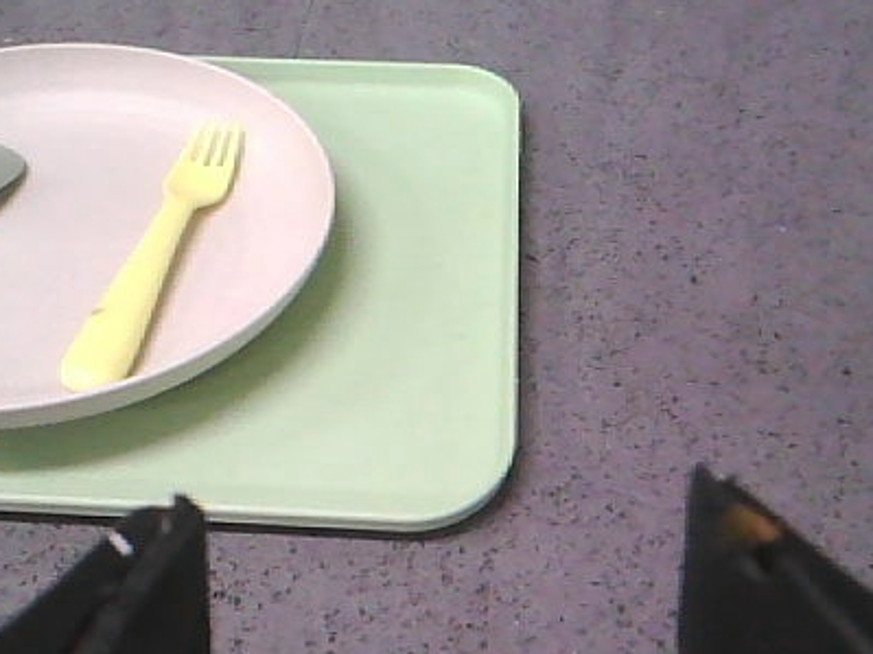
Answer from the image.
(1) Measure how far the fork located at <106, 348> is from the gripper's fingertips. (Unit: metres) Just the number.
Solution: 0.292
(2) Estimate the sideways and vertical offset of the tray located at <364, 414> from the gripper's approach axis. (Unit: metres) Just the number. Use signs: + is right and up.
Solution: -0.023, -0.104
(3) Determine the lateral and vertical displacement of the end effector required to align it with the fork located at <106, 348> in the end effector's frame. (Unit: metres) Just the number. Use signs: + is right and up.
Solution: -0.116, -0.087
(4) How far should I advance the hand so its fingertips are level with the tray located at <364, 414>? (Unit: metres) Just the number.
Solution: 0.237
